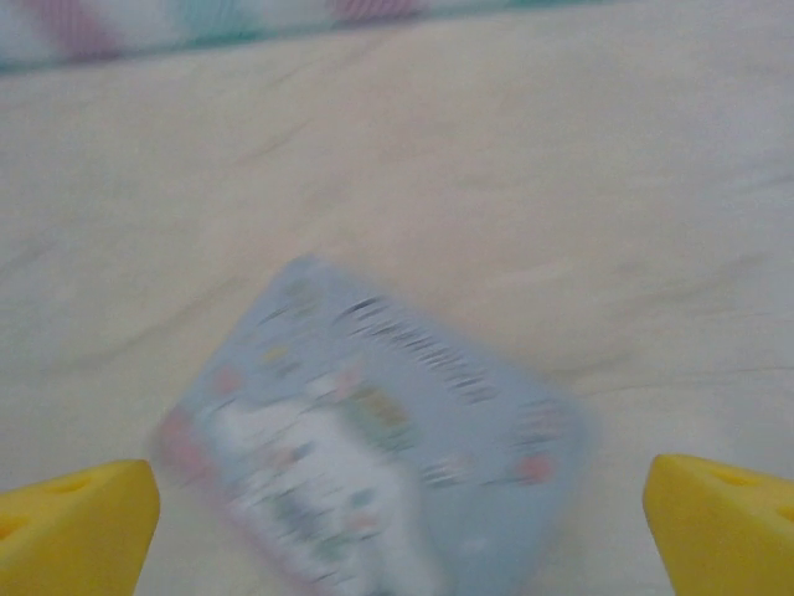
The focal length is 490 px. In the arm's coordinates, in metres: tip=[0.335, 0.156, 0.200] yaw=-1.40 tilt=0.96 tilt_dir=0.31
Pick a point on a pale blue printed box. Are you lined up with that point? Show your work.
Pale blue printed box: pixel (374, 448)
Spot straight below the gripper: (456, 520)
Offset right in the picture ≈ -0.035 m
Offset up in the picture ≈ 0.029 m
Picture right, in the arm's axes = (cos(yaw), sin(yaw)) = (cos(-1.40), sin(-1.40)) = (0.170, -0.985)
Picture up, in the arm's axes = (-sin(yaw), cos(yaw)) = (0.985, 0.170)
Move = offset right · picture right + offset up · picture up = -0.035 · (0.170, -0.985) + 0.029 · (0.985, 0.170) = (0.023, 0.039) m
New position = tip + move = (0.335, 0.156) + (0.023, 0.039) = (0.358, 0.195) m
Distance to move = √(0.023² + 0.039²) = 0.045 m
Lined up (within 0.02 m)? 0.045 ≥ 0.02, so no
